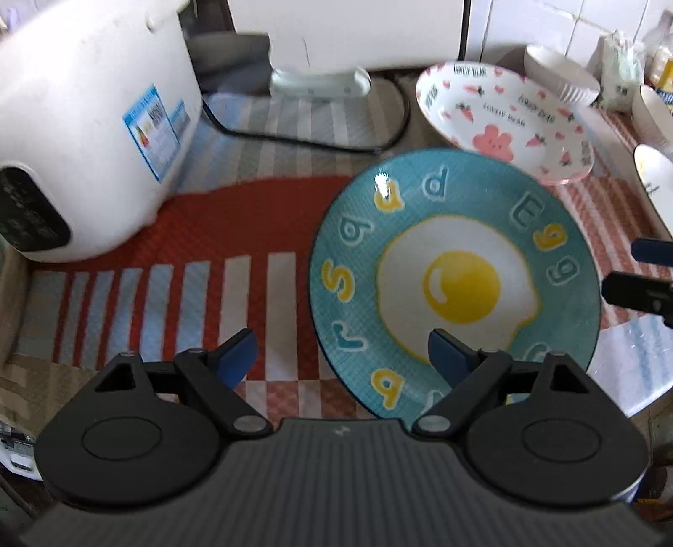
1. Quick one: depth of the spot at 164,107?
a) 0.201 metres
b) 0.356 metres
a
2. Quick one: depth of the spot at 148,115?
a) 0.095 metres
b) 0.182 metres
b
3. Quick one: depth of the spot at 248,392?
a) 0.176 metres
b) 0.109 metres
a
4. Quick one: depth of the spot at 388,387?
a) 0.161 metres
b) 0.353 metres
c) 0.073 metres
a
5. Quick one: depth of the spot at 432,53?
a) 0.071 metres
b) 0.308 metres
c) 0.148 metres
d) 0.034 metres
b
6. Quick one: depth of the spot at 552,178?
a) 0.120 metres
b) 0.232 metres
b
